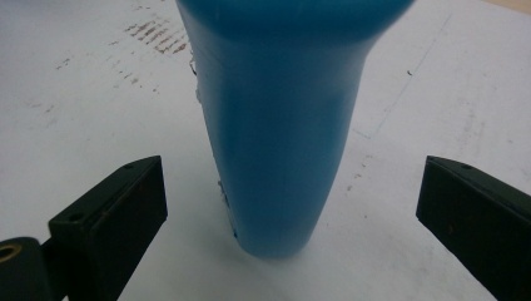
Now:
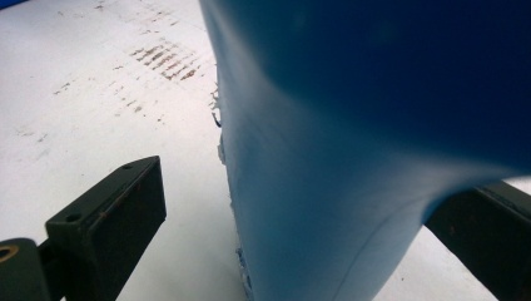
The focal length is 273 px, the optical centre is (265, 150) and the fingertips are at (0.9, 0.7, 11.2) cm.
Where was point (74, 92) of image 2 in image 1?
[74, 66]
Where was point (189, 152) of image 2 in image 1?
[183, 117]
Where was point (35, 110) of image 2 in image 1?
[40, 84]
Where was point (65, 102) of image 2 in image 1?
[67, 76]
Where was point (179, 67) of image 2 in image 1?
[171, 41]
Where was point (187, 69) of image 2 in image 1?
[178, 43]
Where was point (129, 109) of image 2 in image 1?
[126, 81]
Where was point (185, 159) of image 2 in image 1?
[180, 124]
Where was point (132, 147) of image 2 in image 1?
[131, 114]
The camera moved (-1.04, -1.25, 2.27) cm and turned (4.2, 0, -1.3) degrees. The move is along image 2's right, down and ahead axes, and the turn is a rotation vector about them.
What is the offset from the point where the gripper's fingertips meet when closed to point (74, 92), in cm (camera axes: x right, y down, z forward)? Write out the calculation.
Match in image 1: (74, 66)
Lens distortion: small
With the camera's turn undone = (74, 66) rotated by (-4.2, 0, 1.3) degrees = (80, 83)
Disparity in y = 83 - 92 = -9 px, too small to triangulate
Depth by eye ~ 22.7 cm
Right of the camera = (x - centre x) * depth / focal length = (74 - 265) * 22.7 / 273 = -15.9 cm
Down from the camera = (y - centre y) * depth / focal length = (92 - 150) * 22.7 / 273 = -4.8 cm
Offset = (right, down, depth) - fingertips = (-15.9, -4.8, 22.7) - (0.9, 0.7, 11.2) = (-16.8, -5.5, 11.5) cm
Would closing now pinch that exact spot? no
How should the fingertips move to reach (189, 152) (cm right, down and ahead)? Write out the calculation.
Match in image 1: (183, 117)
Lens distortion: small
With the camera's turn undone = (183, 117) rotated by (-4.2, 0, 1.3) degrees = (184, 135)
Disparity in y = 135 - 152 = -17 px
Pixels from centre = 135 - 150 = -15 px
Depth = (focal length * move down - pixels from centre * move ahead) / disparity = (273 * (-1.25) - (-15) * 2.27) / (-17) = (-341.25 - (-34.05)) / (-17) = -307.2 / (-17) = 18.1 cm
Right of the camera = (x - centre x) * depth / focal length = (189 - 265) * 18.1 / 273 = -5.0 cm
Down from the camera = (y - centre y) * depth / focal length = (152 - 150) * 18.1 / 273 = 0.1 cm
Offset = (right, down, depth) - fingertips = (-5.0, 0.1, 18.1) - (0.9, 0.7, 11.2) = (-5.9, -0.6, 6.9) cm
Would closing now pinch that exact spot? no
